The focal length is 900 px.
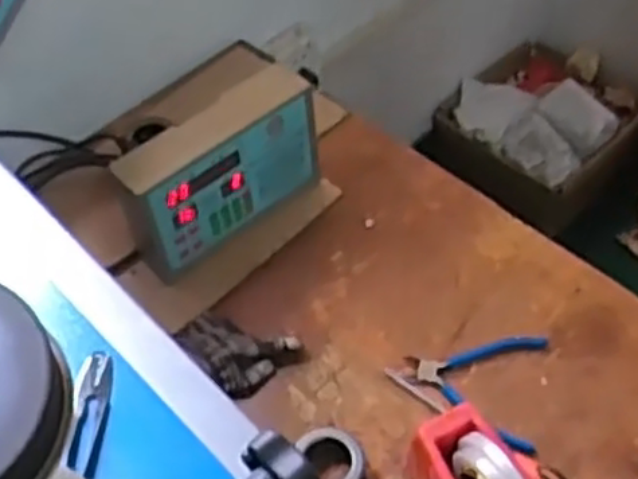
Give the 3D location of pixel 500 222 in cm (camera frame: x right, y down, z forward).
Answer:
(20.4, -1.9, 101.0)

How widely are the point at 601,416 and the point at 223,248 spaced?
42.9cm

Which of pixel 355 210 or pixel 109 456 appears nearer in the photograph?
pixel 109 456

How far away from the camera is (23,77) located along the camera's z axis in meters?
0.986

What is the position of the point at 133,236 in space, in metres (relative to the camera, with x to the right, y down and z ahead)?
(-0.207, -0.004, 1.002)

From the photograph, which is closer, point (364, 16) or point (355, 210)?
point (355, 210)

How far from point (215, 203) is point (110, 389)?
33.5cm

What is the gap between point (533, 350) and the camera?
2.960ft

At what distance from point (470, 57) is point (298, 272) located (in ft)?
3.028

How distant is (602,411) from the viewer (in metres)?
0.856

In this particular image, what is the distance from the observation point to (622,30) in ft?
5.614

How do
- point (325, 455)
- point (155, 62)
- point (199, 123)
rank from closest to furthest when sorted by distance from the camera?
point (325, 455), point (199, 123), point (155, 62)

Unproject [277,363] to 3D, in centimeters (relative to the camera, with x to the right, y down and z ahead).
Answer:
(-4.2, 12.6, 90.7)

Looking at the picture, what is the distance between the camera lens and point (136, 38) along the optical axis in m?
1.098

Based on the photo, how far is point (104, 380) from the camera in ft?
2.168

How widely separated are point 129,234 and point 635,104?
3.716 ft

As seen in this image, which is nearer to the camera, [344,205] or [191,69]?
[344,205]

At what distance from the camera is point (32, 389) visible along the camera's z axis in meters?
0.428

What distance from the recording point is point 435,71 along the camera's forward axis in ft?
5.514

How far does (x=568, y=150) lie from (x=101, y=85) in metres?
0.925

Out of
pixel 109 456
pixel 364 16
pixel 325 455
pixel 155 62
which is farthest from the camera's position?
pixel 364 16

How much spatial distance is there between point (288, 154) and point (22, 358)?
0.578 m

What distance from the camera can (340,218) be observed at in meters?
1.026
